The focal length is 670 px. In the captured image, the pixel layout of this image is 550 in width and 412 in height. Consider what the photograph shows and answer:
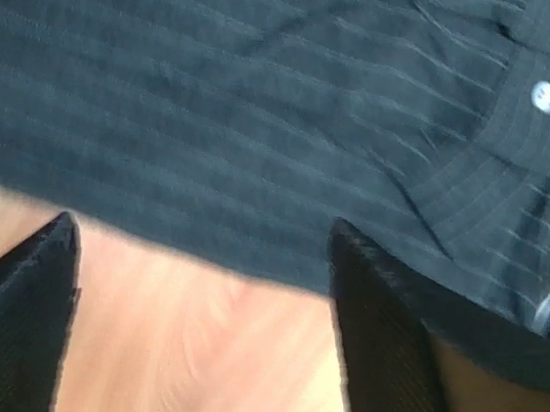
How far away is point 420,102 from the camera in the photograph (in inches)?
11.46

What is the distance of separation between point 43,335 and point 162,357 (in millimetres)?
168

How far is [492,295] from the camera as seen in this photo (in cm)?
35.7

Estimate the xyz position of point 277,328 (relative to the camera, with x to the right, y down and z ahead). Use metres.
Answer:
(0.000, 0.053, 0.300)

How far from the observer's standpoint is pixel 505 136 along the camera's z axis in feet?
1.057

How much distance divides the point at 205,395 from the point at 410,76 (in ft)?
0.534

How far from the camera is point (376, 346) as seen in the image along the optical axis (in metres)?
0.110

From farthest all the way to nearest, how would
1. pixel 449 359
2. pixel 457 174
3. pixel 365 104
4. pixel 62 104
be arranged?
1. pixel 457 174
2. pixel 365 104
3. pixel 62 104
4. pixel 449 359

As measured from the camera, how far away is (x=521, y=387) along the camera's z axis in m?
0.065

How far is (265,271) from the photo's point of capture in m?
0.285

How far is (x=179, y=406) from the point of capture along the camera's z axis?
29.0 cm

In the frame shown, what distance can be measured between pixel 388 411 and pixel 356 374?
0.068ft

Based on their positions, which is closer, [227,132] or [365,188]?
[227,132]

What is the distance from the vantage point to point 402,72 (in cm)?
28.1

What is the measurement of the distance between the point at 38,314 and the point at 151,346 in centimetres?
16.7

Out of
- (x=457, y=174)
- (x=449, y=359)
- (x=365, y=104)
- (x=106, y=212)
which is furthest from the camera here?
(x=457, y=174)

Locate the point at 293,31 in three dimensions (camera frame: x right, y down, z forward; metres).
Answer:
(0.007, -0.066, 0.249)

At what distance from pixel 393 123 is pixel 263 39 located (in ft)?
0.245

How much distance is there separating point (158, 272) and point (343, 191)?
86 mm

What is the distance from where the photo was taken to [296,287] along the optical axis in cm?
29.6

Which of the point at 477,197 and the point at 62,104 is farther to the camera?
the point at 477,197

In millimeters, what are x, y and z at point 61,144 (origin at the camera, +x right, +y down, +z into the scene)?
(-73, -21, 221)

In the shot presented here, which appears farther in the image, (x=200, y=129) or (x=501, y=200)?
(x=501, y=200)
